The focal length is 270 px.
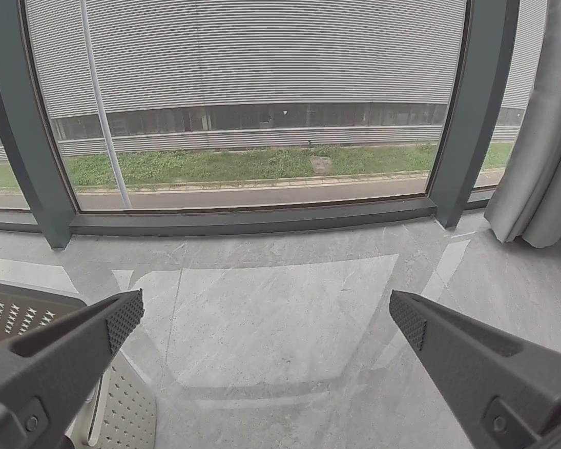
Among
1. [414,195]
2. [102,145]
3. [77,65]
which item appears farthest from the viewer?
[414,195]

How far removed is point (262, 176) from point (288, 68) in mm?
373

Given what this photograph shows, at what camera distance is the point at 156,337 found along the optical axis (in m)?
0.637

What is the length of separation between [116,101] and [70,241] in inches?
22.43

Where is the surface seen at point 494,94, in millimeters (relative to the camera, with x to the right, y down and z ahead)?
(675, -355, 630)

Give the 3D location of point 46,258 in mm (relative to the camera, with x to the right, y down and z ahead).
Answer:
(-828, 169, 771)

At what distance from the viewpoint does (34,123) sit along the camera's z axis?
593 mm

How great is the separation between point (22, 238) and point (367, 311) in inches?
50.23

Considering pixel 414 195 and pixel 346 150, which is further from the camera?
pixel 414 195

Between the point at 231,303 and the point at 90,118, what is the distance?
717 millimetres

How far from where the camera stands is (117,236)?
893 mm

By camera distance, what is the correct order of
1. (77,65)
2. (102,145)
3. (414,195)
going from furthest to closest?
(414,195), (102,145), (77,65)

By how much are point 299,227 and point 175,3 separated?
0.810 meters

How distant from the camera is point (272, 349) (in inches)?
25.37

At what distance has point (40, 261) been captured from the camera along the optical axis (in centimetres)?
75.3

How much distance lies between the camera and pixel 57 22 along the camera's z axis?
45.9cm

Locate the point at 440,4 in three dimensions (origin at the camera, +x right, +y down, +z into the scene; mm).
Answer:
(526, -643, 577)

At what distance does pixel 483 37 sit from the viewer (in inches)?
22.66

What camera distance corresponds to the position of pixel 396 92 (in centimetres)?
76.1

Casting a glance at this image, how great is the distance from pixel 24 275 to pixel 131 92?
2.423 ft

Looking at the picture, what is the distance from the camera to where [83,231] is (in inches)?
33.93

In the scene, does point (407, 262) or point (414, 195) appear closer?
point (407, 262)
